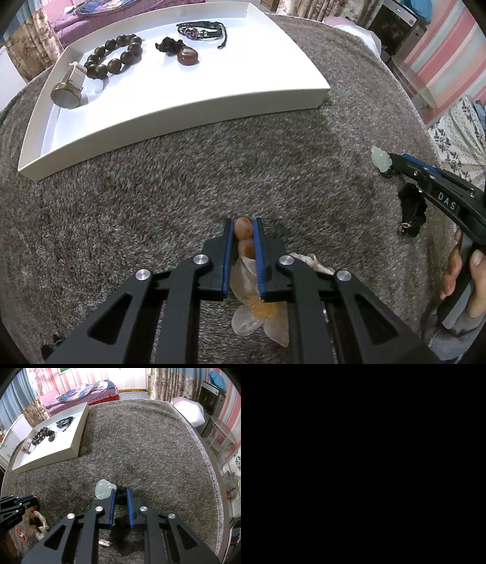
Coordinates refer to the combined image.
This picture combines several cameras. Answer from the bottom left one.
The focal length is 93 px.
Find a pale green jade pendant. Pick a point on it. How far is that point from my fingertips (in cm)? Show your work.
Where the fingertips would meet: at (121, 492), depth ≈ 12.9 cm
Pale green jade pendant: at (104, 490), depth ≈ 13.5 cm
Ahead = object depth - fingertip depth = 13.5 - 12.9 = 0.6 cm
Right of the fingertips ≈ -2.6 cm
Down from the fingertips ≈ -0.1 cm
Distance = sqrt(ahead^2 + right^2 + down^2) = sqrt(0.6^2 + (-2.6)^2 + (-0.1)^2) = 2.7 cm
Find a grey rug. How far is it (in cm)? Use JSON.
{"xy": [143, 446], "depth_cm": 17.8}
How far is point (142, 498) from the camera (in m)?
0.130
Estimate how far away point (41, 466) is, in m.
0.183
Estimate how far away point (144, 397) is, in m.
2.072
